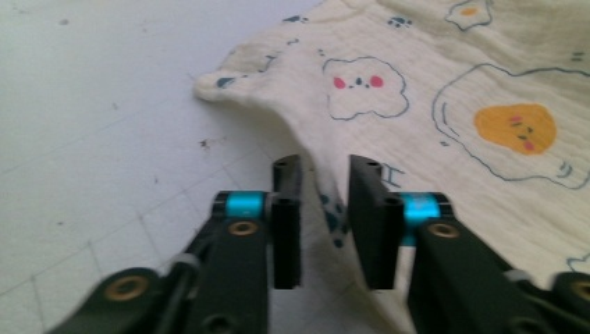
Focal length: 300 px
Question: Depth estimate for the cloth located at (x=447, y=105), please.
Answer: 16.4 cm.

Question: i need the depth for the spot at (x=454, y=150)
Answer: 14.6 cm.

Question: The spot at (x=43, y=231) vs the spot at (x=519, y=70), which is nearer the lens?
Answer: The spot at (x=43, y=231).

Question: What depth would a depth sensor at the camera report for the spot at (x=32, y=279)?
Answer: 10.9 cm.

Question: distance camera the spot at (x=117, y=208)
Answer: 12.6 cm.

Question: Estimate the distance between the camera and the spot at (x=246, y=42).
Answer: 19.2 cm.

